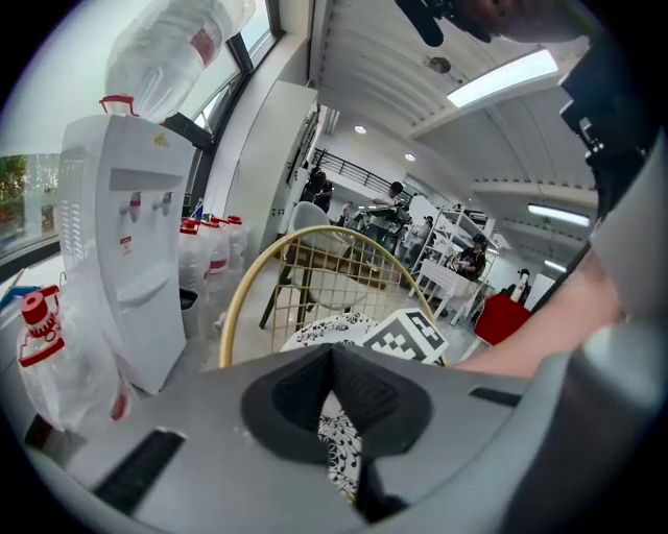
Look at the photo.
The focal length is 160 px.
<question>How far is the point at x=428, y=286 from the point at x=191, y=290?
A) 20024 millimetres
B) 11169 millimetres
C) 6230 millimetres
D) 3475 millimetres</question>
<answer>D</answer>
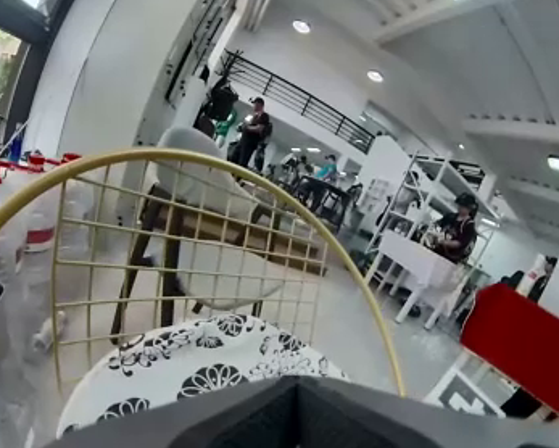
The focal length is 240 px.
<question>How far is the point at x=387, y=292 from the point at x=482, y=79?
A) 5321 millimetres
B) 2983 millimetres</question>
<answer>B</answer>
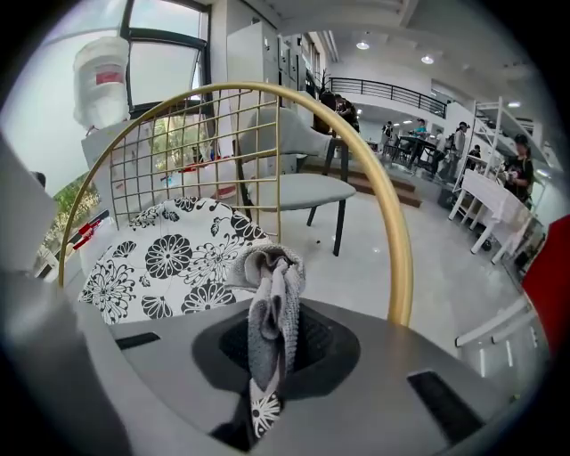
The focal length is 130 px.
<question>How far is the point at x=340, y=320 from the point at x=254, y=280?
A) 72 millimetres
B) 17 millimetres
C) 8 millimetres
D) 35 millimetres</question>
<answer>A</answer>
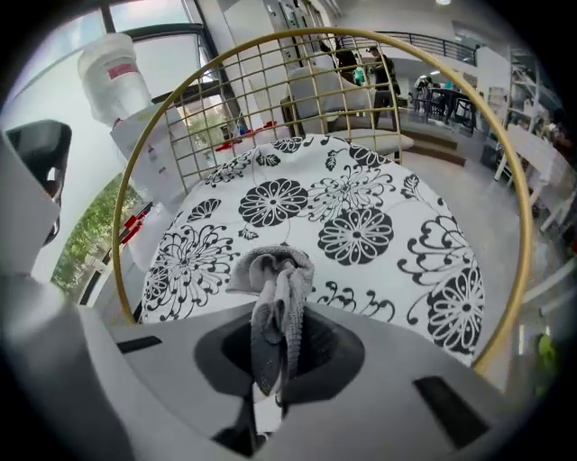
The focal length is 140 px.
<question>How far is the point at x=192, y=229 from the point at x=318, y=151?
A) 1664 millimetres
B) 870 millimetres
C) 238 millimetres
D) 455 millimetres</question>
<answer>C</answer>
